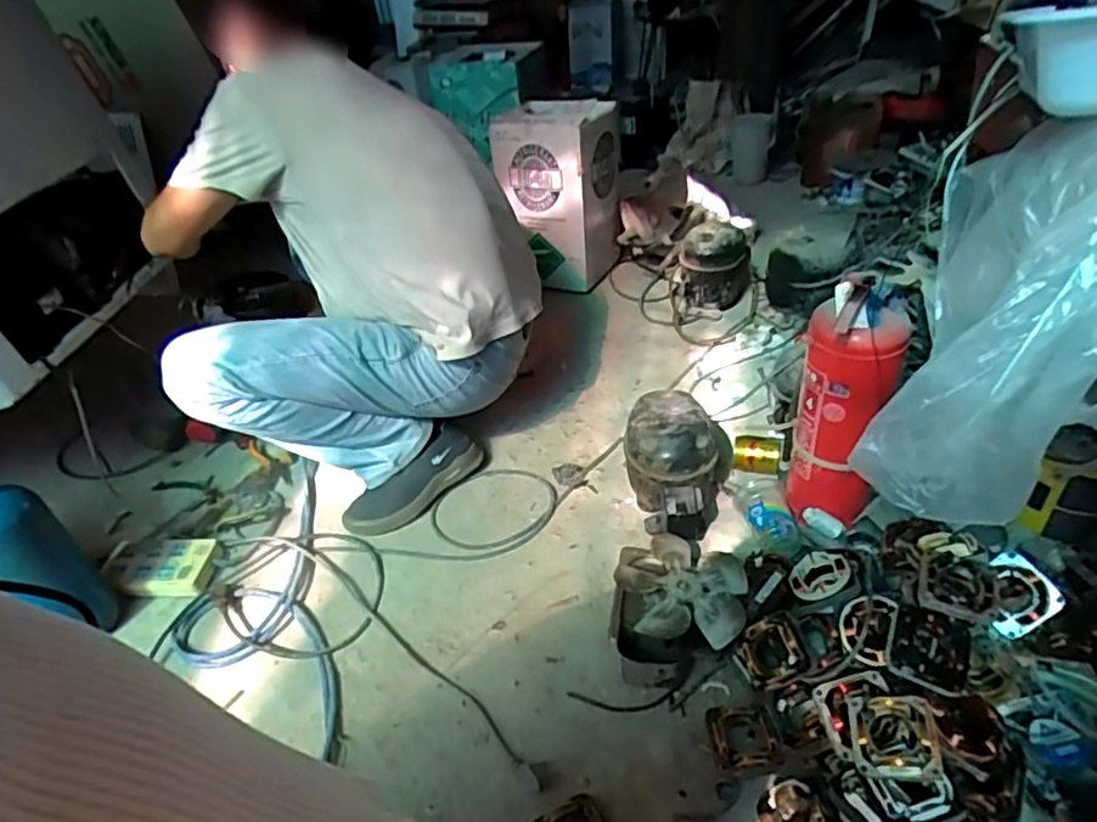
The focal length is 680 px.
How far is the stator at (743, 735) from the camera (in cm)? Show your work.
Opposite edges: (709, 743), (782, 743)
Actual span ~ 9.1 cm
Apparent span = 782 - 709 = 73 px
Distance = focal length * actual span / apparent span = 680 * 9.1 / 73 = 84.8 cm
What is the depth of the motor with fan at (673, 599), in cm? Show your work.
Opposite edges: (616, 585), (749, 585)
Actual span ~ 19.2 cm
Apparent span = 749 - 616 = 133 px
Distance = focal length * actual span / apparent span = 680 * 19.2 / 133 = 98.2 cm
